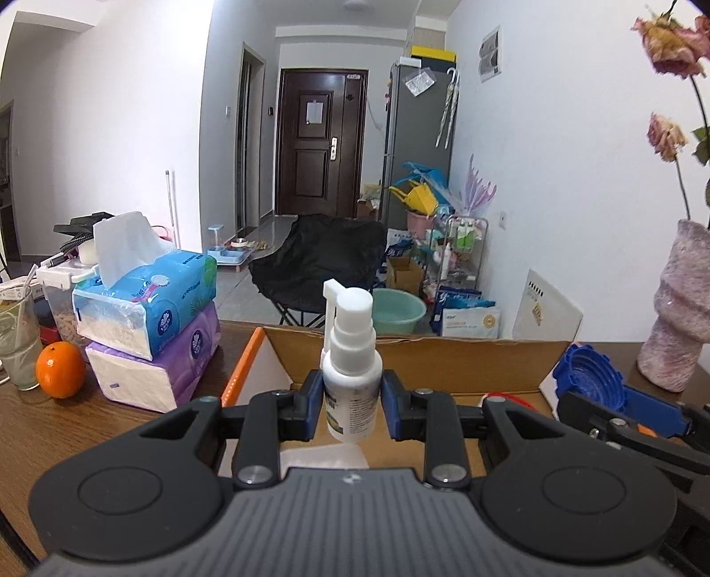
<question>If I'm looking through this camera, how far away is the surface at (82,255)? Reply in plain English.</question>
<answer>In this image, the depth of the surface at (82,255) is roughly 278 millimeters.</answer>
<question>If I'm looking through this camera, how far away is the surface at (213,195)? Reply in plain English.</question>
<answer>In this image, the depth of the surface at (213,195) is roughly 2588 millimeters.</answer>
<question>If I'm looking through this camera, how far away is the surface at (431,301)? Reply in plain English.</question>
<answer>In this image, the depth of the surface at (431,301) is roughly 1968 millimeters.</answer>
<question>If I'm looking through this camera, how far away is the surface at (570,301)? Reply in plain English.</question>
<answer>In this image, the depth of the surface at (570,301) is roughly 995 millimeters.</answer>
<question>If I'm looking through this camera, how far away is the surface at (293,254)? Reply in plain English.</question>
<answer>In this image, the depth of the surface at (293,254) is roughly 1578 millimeters.</answer>
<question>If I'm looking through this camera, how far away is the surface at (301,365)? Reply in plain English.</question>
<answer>In this image, the depth of the surface at (301,365) is roughly 313 millimeters.</answer>
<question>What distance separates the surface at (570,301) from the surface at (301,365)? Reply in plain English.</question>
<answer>Straight-line distance, the surface at (570,301) to the surface at (301,365): 1068 millimeters.</answer>
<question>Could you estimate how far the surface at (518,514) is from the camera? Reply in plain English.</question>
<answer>The depth of the surface at (518,514) is 44 millimeters.</answer>
